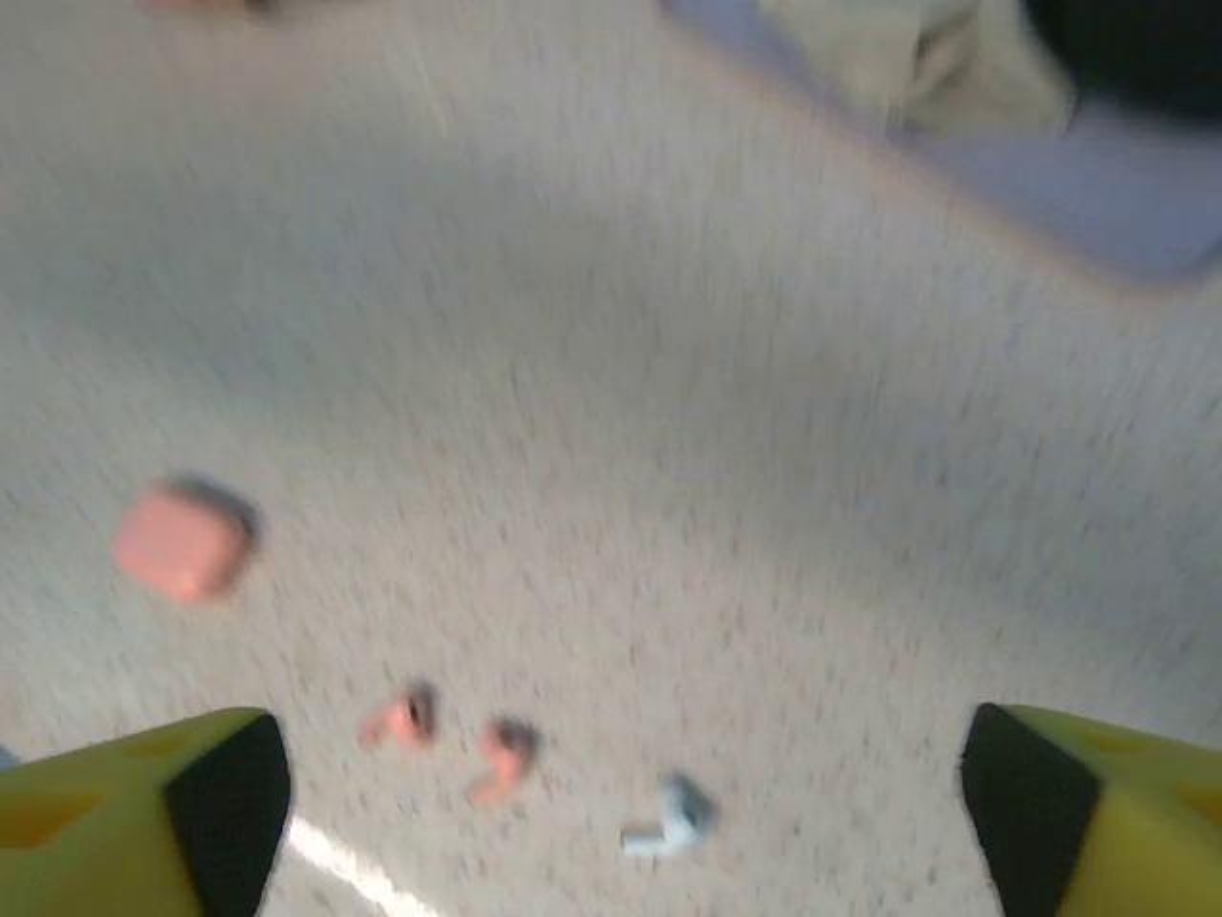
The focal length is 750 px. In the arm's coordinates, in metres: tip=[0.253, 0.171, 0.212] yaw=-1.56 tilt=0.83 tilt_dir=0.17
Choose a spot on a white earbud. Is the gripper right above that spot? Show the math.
White earbud: pixel (669, 816)
Spot straight below the gripper: (714, 746)
Error right in the picture ~ -0.017 m
Error up in the picture ~ -0.024 m
Picture right, in the arm's axes = (cos(yaw), sin(yaw)) = (cos(-1.56), sin(-1.56)) = (0.011, -1.000)
Picture up, in the arm's axes = (-sin(yaw), cos(yaw)) = (1.000, 0.011)
Move = error right * picture right + error up * picture up = -0.017 * (0.011, -1.000) + (-0.024) * (1.000, 0.011) = (-0.024, 0.017) m
New position = tip + move = (0.253, 0.171) + (-0.024, 0.017) = (0.229, 0.188) m
Distance to move = sqrt((-0.024)**2 + 0.017**2) = 0.029 m
Lined up (within 0.02 m)? 0.029 >= 0.02, so no
